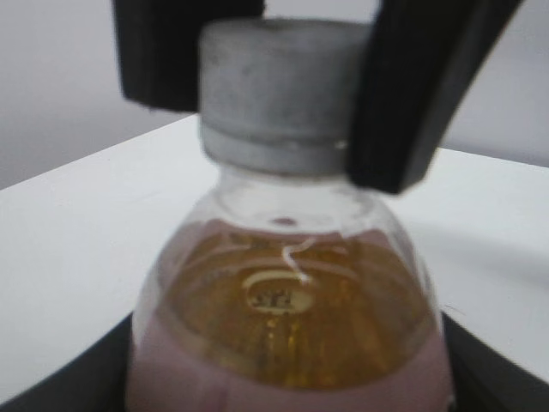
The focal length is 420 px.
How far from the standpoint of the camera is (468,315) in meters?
0.308

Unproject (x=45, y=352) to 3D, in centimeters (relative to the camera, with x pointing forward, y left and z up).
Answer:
(27.1, 14.6, -10.2)

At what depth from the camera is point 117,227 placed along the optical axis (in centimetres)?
40.4

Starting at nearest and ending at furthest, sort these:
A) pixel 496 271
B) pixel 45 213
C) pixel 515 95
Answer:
pixel 496 271 < pixel 45 213 < pixel 515 95

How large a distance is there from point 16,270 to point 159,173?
200 millimetres

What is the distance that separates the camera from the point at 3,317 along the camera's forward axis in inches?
11.70

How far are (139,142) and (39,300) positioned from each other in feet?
1.067

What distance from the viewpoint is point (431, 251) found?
0.376 metres

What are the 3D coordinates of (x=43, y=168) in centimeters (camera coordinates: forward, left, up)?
(60.4, 32.8, 3.3)

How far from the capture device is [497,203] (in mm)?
456

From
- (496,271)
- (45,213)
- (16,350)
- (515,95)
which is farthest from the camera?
(515,95)

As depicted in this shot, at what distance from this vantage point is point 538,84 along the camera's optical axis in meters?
0.528

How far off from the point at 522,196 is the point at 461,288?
0.667ft

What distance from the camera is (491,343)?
286mm

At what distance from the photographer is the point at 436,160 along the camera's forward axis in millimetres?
555

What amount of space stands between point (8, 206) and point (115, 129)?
279 mm

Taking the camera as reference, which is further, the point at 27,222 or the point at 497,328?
the point at 27,222

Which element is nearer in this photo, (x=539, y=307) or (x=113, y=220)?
(x=539, y=307)

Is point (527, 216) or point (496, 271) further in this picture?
point (527, 216)

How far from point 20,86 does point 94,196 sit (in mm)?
217

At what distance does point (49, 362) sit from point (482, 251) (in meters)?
0.348

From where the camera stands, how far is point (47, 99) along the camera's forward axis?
1.913 feet

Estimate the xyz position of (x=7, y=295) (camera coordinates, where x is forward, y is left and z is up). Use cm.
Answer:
(31.7, 19.9, -7.7)
